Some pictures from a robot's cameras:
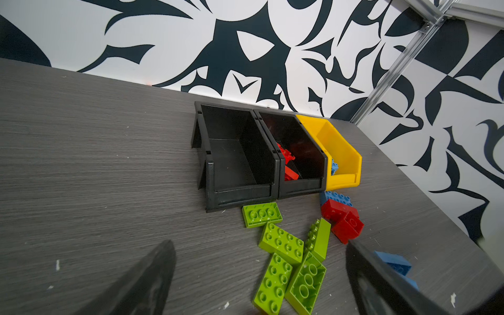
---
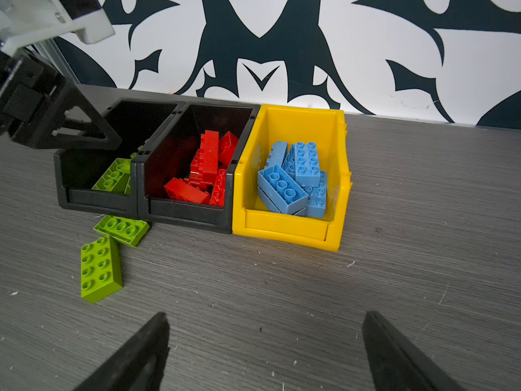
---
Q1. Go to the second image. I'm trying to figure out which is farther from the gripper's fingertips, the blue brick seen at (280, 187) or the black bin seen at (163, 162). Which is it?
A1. black bin

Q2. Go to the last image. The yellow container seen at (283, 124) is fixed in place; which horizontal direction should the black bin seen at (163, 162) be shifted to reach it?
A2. right

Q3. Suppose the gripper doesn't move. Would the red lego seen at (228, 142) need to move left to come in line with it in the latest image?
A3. no

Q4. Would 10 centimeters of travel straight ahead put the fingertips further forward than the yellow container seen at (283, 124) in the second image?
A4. no

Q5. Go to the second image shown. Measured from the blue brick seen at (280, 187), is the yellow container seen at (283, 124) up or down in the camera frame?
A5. up

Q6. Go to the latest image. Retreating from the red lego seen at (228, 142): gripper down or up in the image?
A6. down

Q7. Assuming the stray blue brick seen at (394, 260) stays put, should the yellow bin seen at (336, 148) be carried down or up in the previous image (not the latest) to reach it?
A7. down

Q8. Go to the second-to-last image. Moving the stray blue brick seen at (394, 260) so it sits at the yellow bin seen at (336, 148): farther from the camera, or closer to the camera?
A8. farther

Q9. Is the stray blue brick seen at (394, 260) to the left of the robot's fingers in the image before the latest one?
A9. no

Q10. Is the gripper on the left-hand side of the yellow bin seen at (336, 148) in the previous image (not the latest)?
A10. yes

